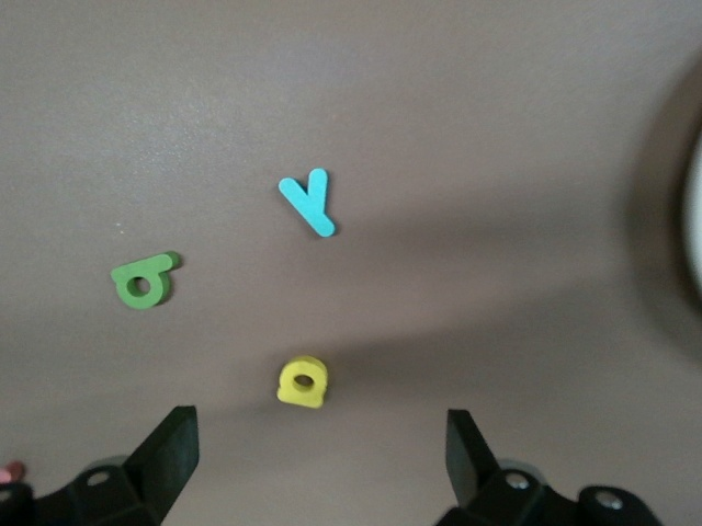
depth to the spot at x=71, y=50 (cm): 19.8
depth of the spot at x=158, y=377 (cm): 22.9
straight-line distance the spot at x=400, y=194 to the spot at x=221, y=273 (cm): 10.0
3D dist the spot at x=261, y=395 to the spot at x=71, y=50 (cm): 19.4
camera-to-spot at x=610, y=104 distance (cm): 20.4
